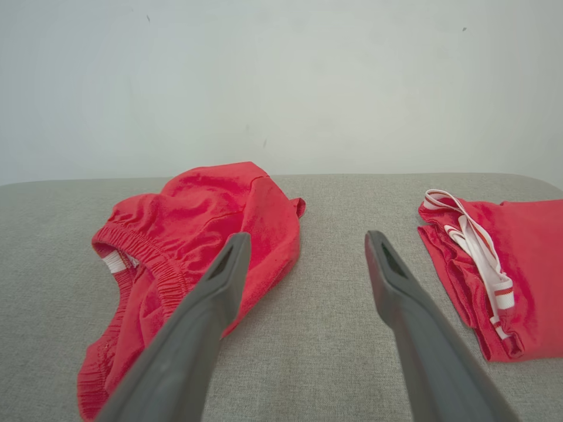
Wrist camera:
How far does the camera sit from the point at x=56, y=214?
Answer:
42.1 centimeters
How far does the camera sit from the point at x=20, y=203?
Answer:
47.3 centimeters
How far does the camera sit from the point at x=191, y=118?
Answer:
65.0 centimeters
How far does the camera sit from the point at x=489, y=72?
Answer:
50.6 centimeters
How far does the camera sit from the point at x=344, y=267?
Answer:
26.5 centimeters
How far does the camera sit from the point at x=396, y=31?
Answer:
50.8 centimeters
